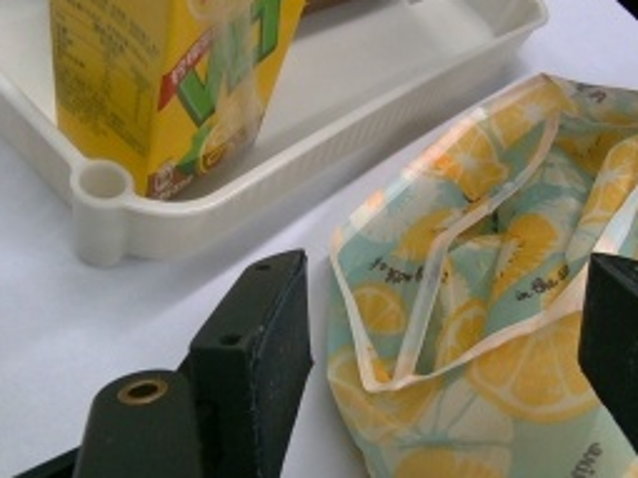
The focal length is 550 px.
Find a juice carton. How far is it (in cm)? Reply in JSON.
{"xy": [168, 51], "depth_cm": 13.9}
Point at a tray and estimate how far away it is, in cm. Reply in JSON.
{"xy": [394, 56], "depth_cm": 31.1}
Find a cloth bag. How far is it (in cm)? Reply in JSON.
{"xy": [579, 168], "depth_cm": 23.2}
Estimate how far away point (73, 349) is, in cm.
16.8
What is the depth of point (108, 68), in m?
0.152
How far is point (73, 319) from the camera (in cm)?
17.2
